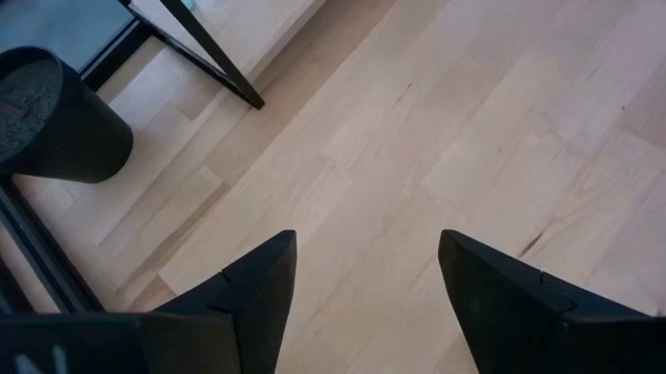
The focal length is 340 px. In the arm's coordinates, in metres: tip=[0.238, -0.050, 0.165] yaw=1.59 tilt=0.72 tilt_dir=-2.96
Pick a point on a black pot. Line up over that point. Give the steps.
Black pot: pixel (57, 118)
Going straight down, the gripper lands at: (380, 288)
Error right in the image ≈ -0.262 m
Error up in the image ≈ 0.135 m
Image right, in the arm's axes = (cos(yaw), sin(yaw)) = (cos(1.59), sin(1.59)) = (-0.019, 1.000)
Image up, in the arm's axes = (-sin(yaw), cos(yaw)) = (-1.000, -0.019)
Move = error right * image right + error up * image up = -0.262 * (-0.019, 1.000) + 0.135 * (-1.000, -0.019) = (-0.130, -0.265) m
New position = tip + move = (0.238, -0.050) + (-0.130, -0.265) = (0.108, -0.315) m
Distance to move = sqrt((-0.130)^2 + (-0.265)^2) = 0.295 m
Already lined up (within 0.02 m)? 0.295 >= 0.02, so no
